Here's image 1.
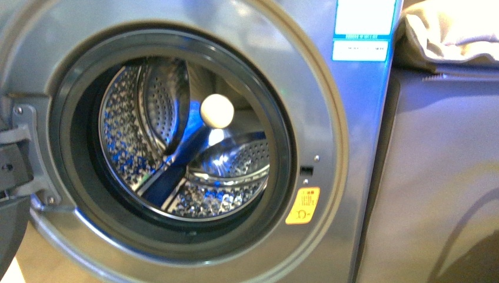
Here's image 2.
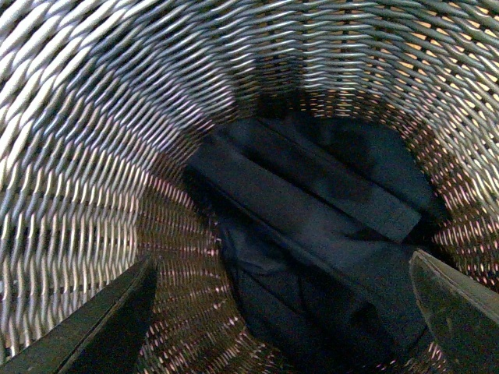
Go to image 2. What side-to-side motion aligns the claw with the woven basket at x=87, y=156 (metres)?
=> left by 0.146
